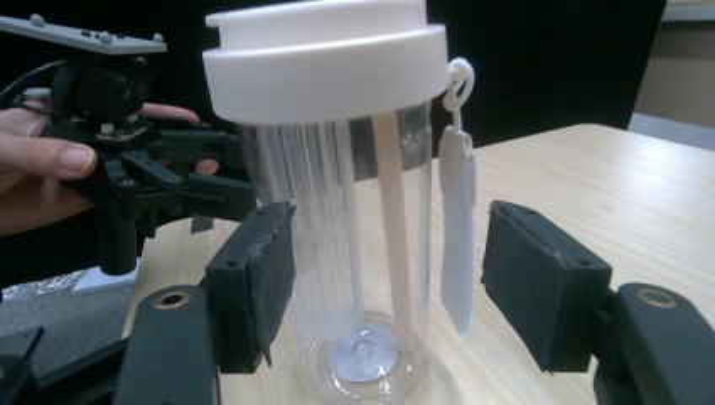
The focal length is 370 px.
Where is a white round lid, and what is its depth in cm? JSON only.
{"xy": [321, 61], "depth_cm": 9.8}
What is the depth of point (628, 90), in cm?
118.2
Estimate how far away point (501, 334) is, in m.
0.214
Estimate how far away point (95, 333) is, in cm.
112.1
